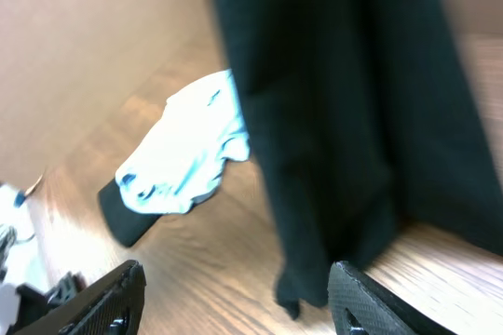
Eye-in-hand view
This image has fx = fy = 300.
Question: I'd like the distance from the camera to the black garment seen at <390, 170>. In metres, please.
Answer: 0.32 m.

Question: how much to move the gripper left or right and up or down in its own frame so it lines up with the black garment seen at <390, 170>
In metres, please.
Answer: You'd move 0.17 m to the right and 0.07 m down.

